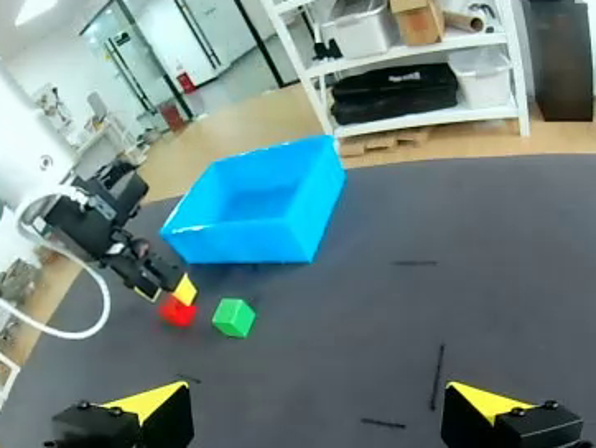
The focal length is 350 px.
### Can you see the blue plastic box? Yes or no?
yes

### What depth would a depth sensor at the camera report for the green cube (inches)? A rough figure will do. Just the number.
14

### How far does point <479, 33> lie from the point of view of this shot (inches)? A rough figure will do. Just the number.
51

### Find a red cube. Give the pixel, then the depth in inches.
<176, 315>, 16 inches

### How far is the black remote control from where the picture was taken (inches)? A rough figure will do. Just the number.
not found

